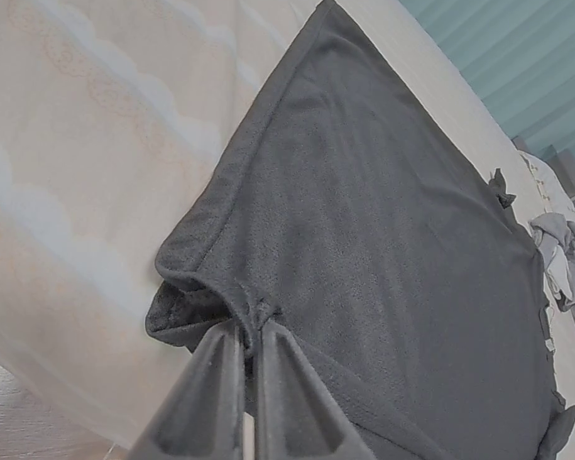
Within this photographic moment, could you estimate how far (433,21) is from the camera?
4.386 feet

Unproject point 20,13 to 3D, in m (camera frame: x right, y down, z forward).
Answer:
(-0.121, -0.094, 0.097)

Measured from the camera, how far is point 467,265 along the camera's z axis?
30.2cm

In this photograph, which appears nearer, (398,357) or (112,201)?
(112,201)

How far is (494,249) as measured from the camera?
1.242ft

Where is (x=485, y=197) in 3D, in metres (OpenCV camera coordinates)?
(0.286, -0.037, 0.439)

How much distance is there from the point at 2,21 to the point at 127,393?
0.171 metres

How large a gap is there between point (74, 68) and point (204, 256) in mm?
101

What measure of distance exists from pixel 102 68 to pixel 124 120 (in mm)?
30

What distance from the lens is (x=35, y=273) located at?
0.097m

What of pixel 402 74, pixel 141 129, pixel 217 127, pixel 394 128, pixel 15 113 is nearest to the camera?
pixel 15 113

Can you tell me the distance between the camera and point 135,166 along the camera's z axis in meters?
0.123

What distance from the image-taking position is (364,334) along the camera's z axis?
0.164 meters

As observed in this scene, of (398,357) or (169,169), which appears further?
(398,357)

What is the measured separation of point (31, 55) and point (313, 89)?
18.9 cm

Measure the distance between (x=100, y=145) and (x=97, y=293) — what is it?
0.058 meters

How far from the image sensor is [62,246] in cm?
10.0

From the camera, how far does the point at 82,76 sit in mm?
114

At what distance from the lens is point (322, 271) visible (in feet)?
0.531

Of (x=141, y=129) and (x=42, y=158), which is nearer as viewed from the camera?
(x=42, y=158)

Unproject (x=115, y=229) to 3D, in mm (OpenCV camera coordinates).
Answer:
(-63, 2, 112)

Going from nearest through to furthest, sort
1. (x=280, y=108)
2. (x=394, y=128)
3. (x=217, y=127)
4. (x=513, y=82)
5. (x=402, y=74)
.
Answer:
(x=217, y=127) → (x=280, y=108) → (x=394, y=128) → (x=402, y=74) → (x=513, y=82)

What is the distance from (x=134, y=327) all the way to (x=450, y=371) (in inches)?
8.14
